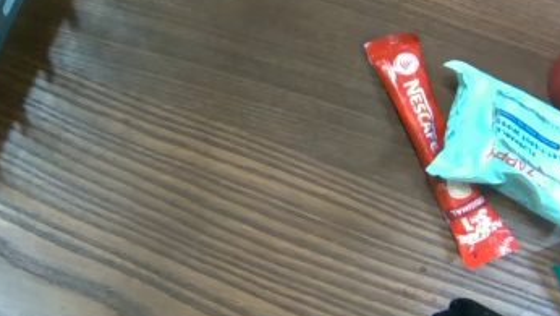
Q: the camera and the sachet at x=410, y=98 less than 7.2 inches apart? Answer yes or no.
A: no
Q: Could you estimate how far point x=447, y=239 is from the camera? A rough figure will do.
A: about 14 inches
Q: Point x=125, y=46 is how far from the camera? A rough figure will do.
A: about 13 inches
